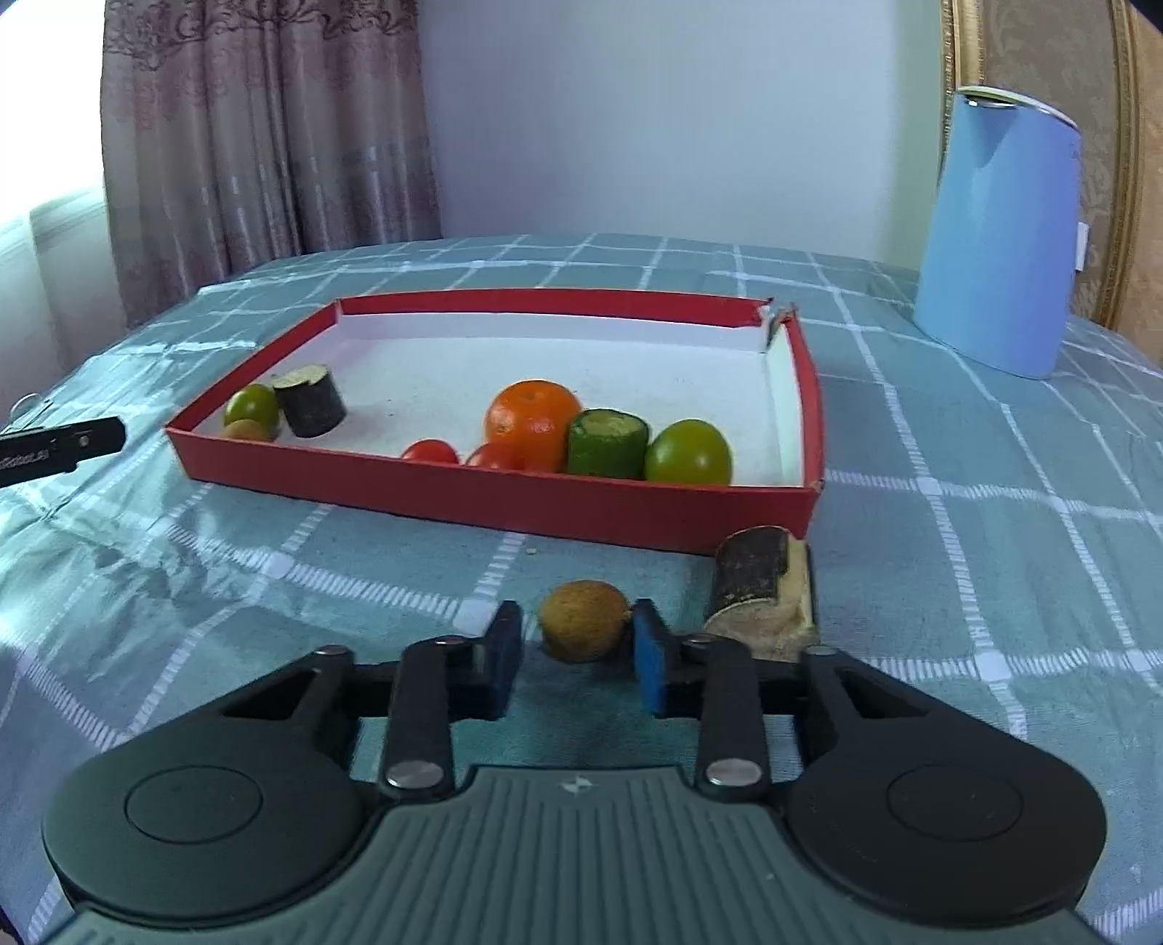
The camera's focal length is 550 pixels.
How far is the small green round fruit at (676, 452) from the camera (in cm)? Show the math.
True span ≈ 3.2 cm
Edge pixels: (647, 452), (730, 452)
Span in the image = 730 − 647 = 83 px
Distance from the camera = focal length × true span ÷ span in the image = 550 × 3.2 ÷ 83 = 21.2 cm
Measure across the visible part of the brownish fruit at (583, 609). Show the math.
True span ≈ 2.2 cm
Edge pixels: (578, 581), (592, 660)
Span in the image = √((592 − 578)² + (660 − 581)²) = 80 px
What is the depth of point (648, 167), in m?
1.015
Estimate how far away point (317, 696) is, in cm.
7.0
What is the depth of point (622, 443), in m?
0.204
